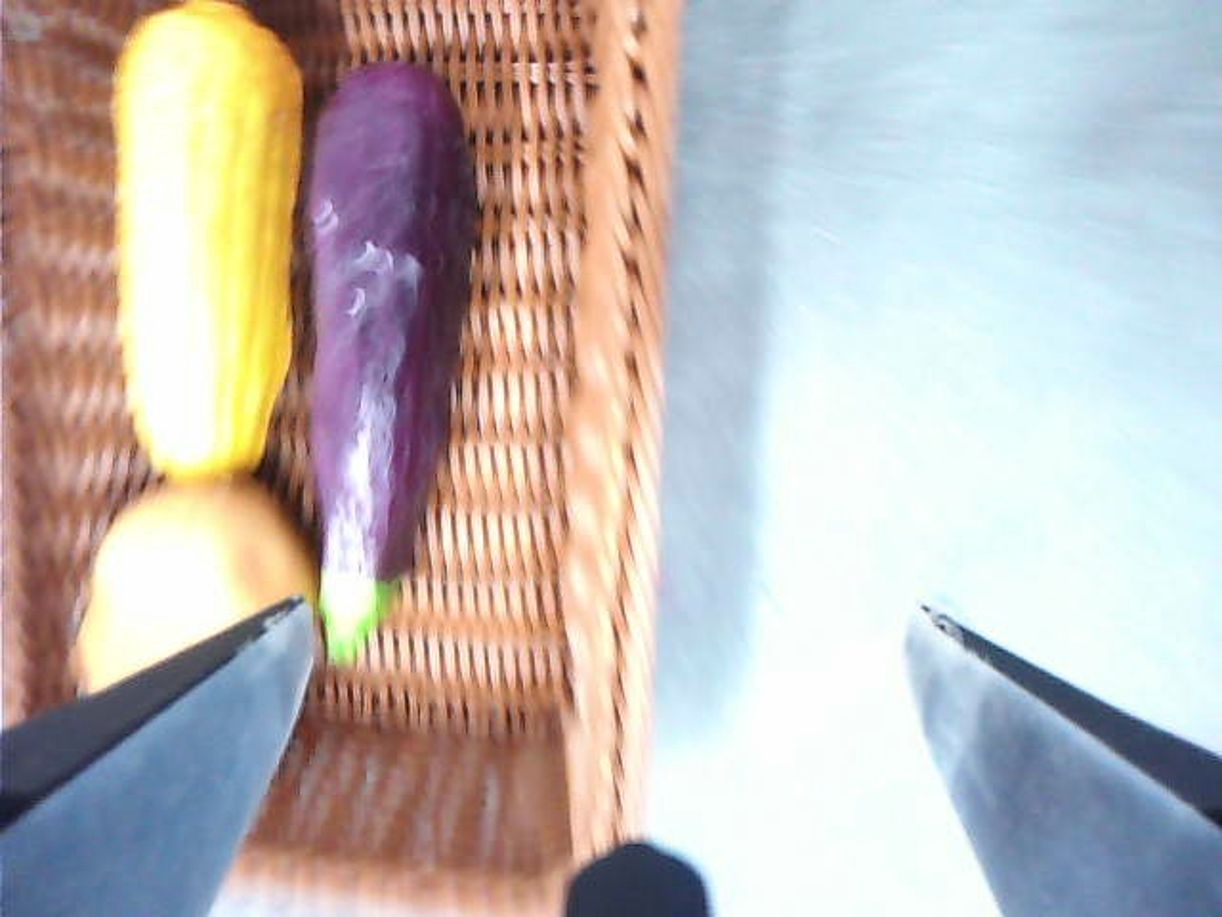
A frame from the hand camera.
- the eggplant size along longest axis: 135 mm
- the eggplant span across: 37 mm
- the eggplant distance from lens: 218 mm
